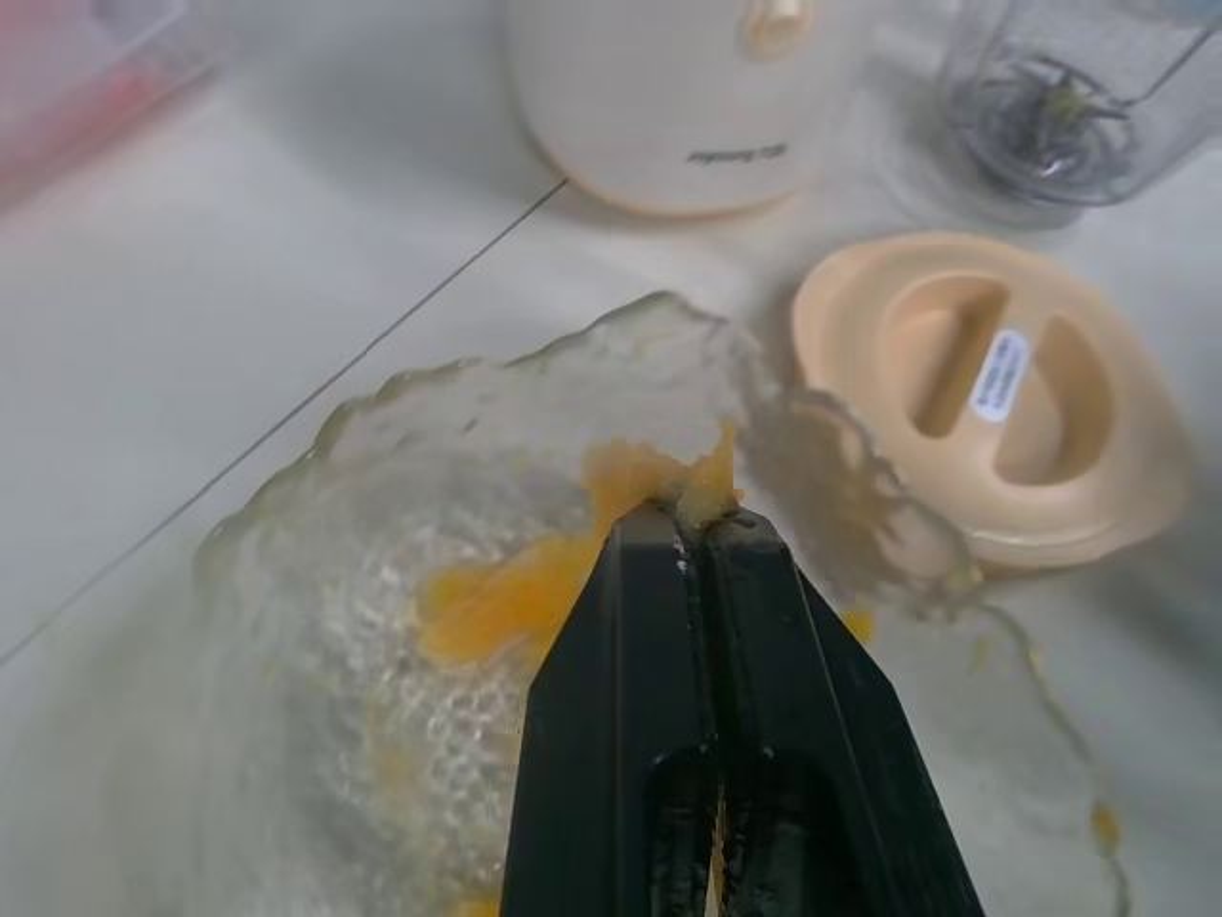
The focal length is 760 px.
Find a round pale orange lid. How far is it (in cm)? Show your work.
Location: (1020, 409)
Endpoints: (865, 244), (1143, 538)
Span in pixels = √((1143 − 865)² + (538 − 244)²) = 405 px
Physical span ≈ 13.5 cm
Distance from the camera = focal length × physical span / span in pixels = 760 × 13.5 / 405 = 25.3 cm
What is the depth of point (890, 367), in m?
0.26
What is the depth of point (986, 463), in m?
0.24
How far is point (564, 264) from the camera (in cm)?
27.5
